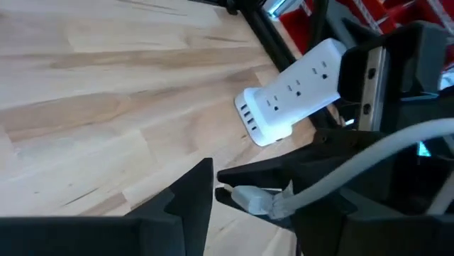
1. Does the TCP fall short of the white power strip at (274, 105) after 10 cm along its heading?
Yes
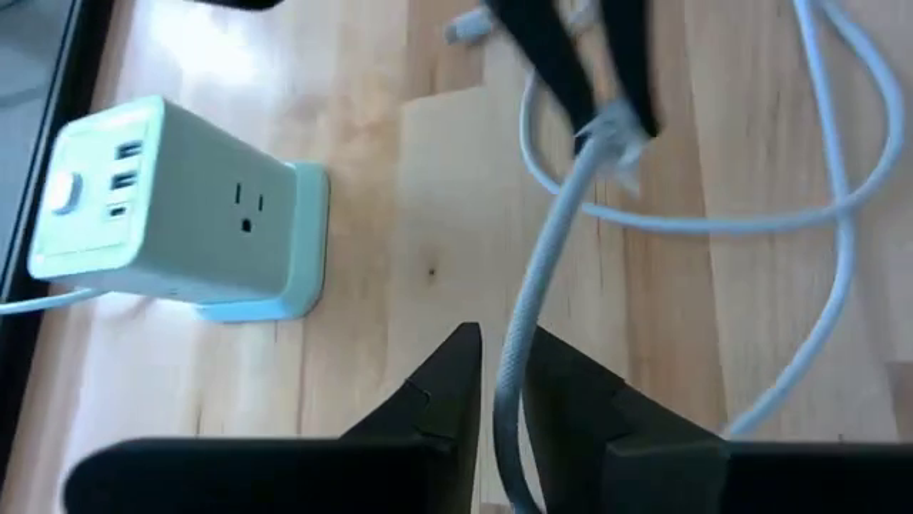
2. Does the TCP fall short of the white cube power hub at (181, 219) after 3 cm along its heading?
Yes
